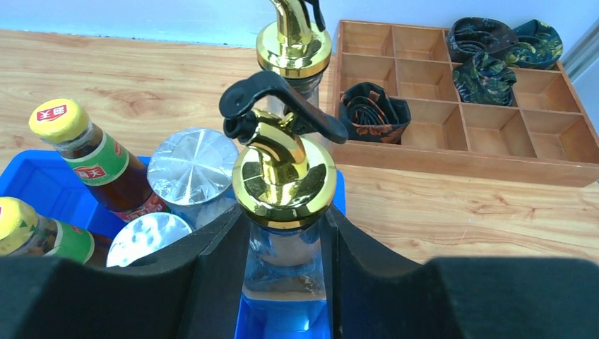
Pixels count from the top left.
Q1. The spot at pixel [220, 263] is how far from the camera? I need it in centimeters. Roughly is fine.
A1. About 10 centimeters.

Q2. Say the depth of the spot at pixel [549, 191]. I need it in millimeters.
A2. About 401 millimeters.

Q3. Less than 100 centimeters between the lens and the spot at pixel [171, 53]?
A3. Yes.

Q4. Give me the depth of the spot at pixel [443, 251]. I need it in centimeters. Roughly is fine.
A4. About 36 centimeters.

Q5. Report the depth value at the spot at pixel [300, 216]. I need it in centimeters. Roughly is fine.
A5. About 11 centimeters.

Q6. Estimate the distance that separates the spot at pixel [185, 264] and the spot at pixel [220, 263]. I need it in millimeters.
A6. About 27 millimeters.

